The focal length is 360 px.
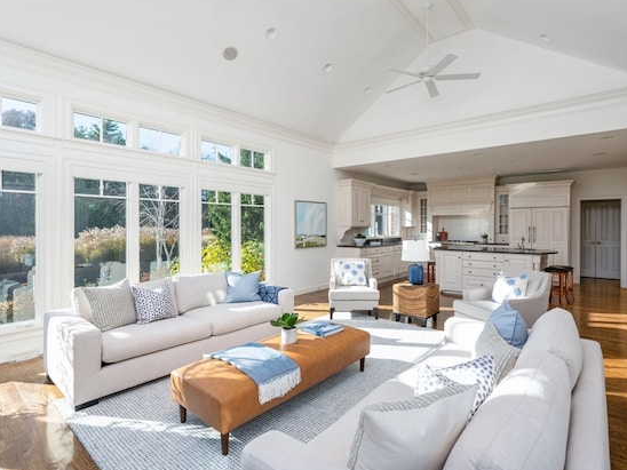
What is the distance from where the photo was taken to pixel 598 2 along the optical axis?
325 cm

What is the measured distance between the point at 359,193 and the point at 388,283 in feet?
7.57

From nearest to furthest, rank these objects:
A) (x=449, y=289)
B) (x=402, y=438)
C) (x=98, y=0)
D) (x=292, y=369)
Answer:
1. (x=402, y=438)
2. (x=292, y=369)
3. (x=98, y=0)
4. (x=449, y=289)

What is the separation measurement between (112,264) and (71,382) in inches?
82.9

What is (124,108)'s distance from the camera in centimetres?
466

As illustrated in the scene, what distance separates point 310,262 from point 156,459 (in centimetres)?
545

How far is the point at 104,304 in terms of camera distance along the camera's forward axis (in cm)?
340

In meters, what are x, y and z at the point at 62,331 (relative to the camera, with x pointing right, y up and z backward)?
(-2.01, -0.77, -2.95)

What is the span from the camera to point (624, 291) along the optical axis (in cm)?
720

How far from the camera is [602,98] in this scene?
15.8ft

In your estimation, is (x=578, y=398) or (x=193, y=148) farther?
(x=193, y=148)

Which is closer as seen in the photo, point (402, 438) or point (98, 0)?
point (402, 438)

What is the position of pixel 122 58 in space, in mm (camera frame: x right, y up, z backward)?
(-2237, 2076, -4326)

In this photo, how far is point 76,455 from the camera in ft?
7.43

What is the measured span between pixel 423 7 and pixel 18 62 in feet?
16.2

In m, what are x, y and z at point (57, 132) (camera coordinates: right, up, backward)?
(-2.83, 1.14, -4.10)

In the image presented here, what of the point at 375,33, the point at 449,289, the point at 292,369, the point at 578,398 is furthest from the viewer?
the point at 449,289

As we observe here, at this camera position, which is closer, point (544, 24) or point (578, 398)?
point (578, 398)

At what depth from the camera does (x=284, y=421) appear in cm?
258

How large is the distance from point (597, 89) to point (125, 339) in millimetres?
6453

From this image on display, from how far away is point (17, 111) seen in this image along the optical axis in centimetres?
391

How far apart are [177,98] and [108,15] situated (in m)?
1.41

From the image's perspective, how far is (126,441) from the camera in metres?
2.38
